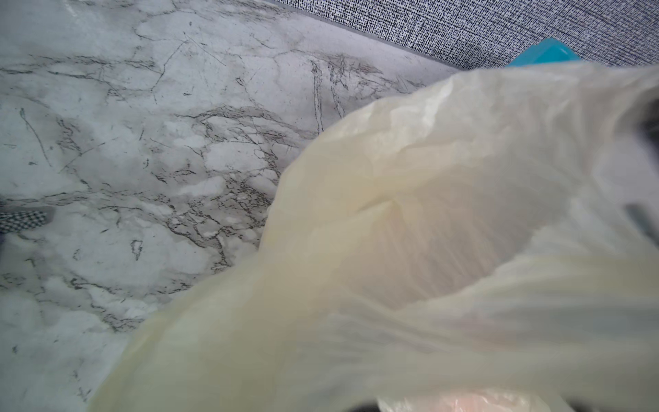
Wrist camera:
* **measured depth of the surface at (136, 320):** 0.171m.
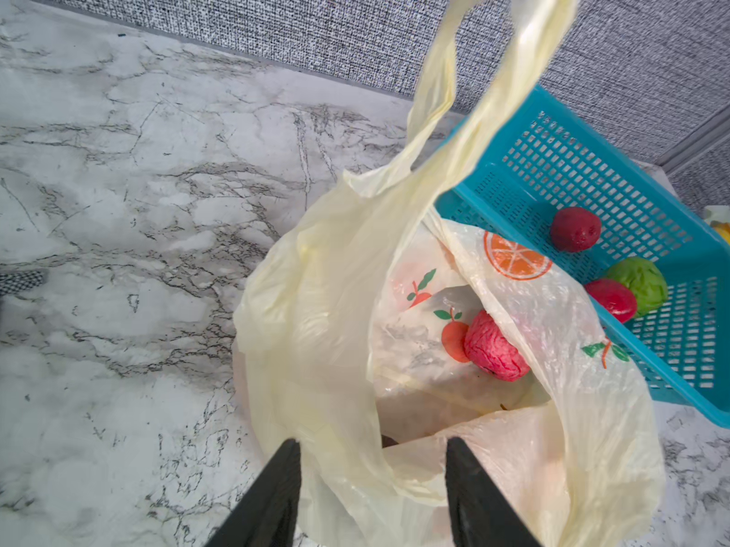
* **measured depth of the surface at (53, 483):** 0.198m.
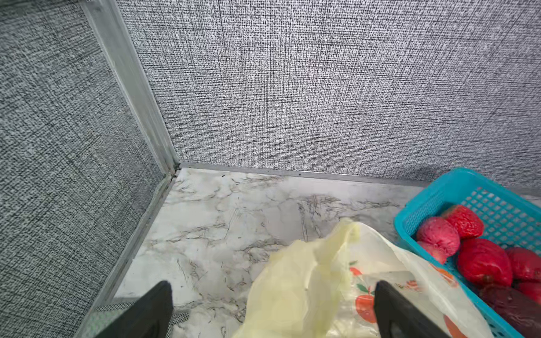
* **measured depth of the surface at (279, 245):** 0.419m.
